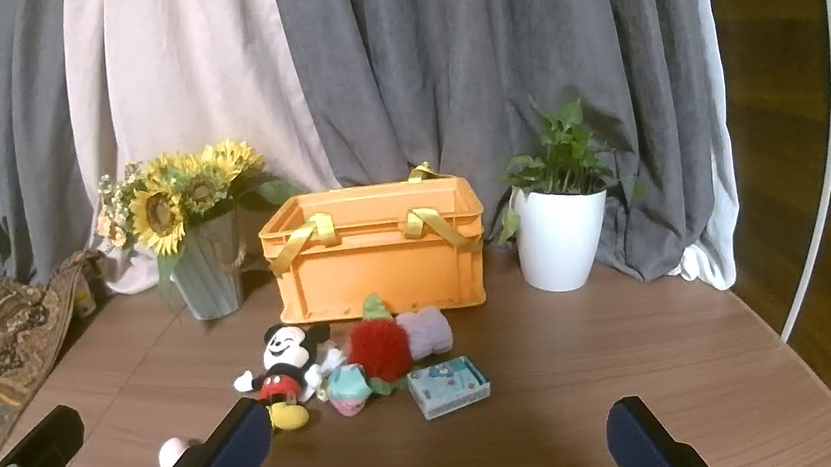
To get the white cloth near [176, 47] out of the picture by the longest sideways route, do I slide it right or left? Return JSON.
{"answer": "right"}
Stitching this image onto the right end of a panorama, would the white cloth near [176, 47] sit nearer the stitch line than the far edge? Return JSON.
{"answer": "yes"}
